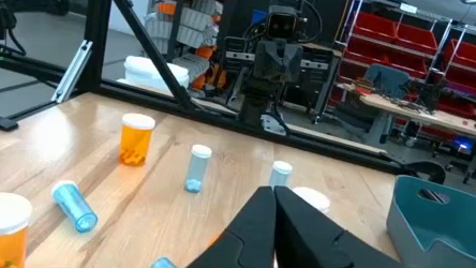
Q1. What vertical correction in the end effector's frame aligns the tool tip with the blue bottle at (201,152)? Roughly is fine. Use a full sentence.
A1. The up/down move of the end effector in its own frame that lines it up with the blue bottle at (201,152) is 5 inches down.

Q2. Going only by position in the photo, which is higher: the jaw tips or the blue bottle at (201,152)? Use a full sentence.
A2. In the photo, the blue bottle at (201,152) appears higher than the jaw tips.

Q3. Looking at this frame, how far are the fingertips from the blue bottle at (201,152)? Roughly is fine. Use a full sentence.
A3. The straight-line distance between the gripper tips and the blue bottle at (201,152) is 14 inches.

